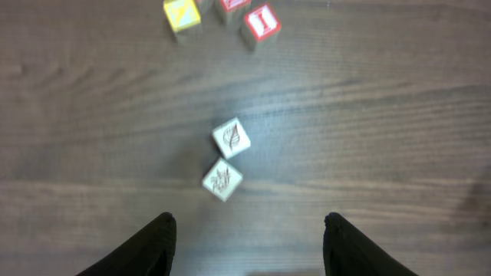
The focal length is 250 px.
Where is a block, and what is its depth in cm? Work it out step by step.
Position in the image: (222, 180)
Opposite edges: (212, 193), (232, 167)
Span in the image = sqrt((232 - 212)^2 + (193 - 167)^2) = 33 px
Real span ≈ 3.2 cm
Distance from the camera = focal length * real span / span in the image = 250 * 3.2 / 33 = 24.2 cm
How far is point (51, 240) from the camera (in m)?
0.256
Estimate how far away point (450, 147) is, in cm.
30.9
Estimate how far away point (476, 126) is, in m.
0.314
